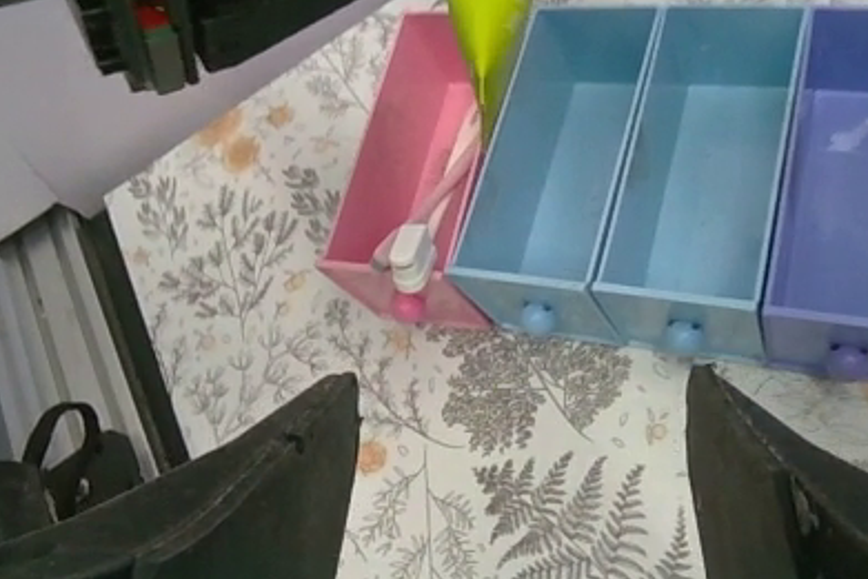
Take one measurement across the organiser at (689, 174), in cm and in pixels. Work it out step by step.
Actual size ≈ 18.0 cm
Opposite edges: (674, 350), (716, 7)
Size in pixels = √((716 - 674)² + (350 - 7)²) = 346 px
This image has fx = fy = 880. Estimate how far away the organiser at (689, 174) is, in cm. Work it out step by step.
Distance from the camera = focal length × actual size / size in pixels = 880 × 18.0 / 346 = 45.8 cm
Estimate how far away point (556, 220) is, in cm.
50.5
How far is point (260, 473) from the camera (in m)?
0.099
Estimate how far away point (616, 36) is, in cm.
48.8
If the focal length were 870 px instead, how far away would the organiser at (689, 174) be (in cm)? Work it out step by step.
Distance from the camera = focal length × actual size / size in pixels = 870 × 18.0 / 346 = 45.3 cm
